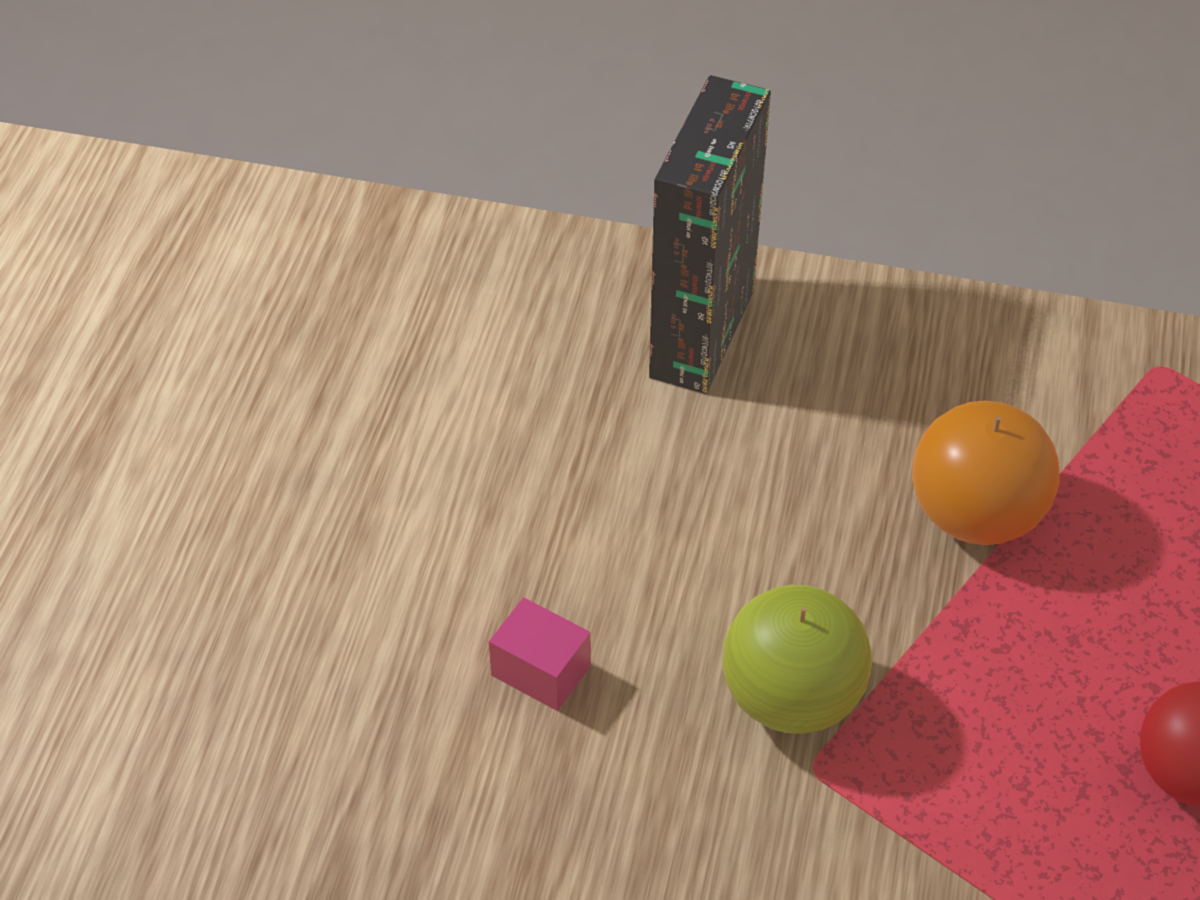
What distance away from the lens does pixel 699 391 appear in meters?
1.206

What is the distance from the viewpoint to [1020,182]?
261.3 cm

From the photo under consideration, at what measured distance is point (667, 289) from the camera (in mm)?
1149

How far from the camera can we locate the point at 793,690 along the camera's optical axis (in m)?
1.009

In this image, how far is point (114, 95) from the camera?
8.925 ft

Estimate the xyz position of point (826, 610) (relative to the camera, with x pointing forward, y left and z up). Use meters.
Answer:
(1.024, -0.115, -0.081)

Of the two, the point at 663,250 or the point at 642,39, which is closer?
the point at 663,250

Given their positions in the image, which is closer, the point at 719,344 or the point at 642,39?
the point at 719,344

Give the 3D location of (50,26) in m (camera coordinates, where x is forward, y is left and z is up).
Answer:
(2.811, 0.764, 0.589)

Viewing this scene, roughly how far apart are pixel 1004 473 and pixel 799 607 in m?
0.145

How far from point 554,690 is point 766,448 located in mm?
216

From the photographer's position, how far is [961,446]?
3.575 feet

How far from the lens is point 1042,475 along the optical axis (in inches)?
42.87

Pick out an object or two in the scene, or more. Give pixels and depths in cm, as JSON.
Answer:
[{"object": "box", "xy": [707, 232], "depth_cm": 110.2}]

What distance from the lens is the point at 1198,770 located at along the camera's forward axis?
993mm

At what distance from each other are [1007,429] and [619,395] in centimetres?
23.9

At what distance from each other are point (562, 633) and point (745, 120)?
300mm
